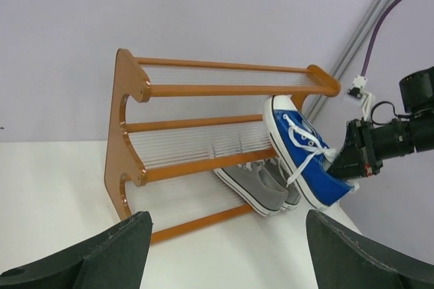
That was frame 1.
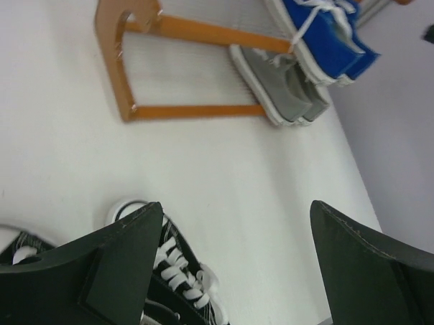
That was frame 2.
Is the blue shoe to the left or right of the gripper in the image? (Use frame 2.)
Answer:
right
